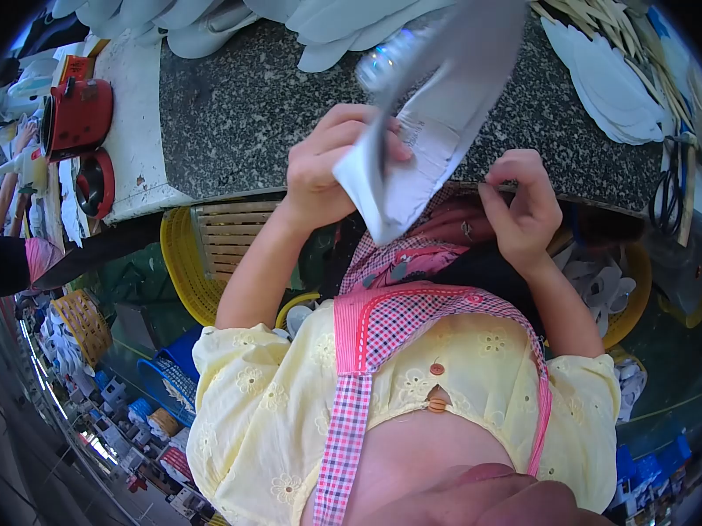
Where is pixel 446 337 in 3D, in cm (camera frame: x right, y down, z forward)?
(9.0, 6.8, 23.4)

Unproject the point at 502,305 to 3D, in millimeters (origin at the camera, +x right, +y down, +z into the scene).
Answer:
(129, 34, 199)

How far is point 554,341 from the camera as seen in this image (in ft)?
0.810

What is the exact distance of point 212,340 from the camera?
9.60 inches

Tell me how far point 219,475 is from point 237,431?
43 millimetres

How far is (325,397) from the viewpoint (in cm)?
19.4

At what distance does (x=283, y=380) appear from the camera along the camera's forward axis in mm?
198

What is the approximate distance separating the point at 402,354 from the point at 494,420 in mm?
102

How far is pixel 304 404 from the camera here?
18.4 centimetres

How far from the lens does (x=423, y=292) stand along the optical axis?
0.273 m

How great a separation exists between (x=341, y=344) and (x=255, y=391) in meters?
0.085

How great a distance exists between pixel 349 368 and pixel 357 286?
20.6 centimetres

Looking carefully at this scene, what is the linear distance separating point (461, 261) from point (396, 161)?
0.824 ft

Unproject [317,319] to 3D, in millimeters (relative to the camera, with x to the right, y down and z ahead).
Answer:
(-34, 58, 270)

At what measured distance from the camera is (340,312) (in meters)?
0.248

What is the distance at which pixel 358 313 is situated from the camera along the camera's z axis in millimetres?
244

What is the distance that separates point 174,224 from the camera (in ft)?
3.253
